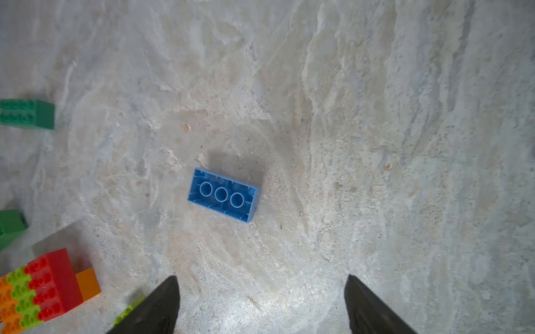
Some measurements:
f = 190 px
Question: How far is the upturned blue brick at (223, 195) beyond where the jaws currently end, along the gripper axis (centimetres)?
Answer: 9.2 centimetres.

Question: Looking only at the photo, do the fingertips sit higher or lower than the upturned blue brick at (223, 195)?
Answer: In the photo, the fingertips appear lower than the upturned blue brick at (223, 195).

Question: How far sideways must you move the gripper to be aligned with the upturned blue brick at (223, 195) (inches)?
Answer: Something like 1.4 inches to the left.

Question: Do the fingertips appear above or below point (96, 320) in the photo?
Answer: In the photo, the fingertips are above point (96, 320).

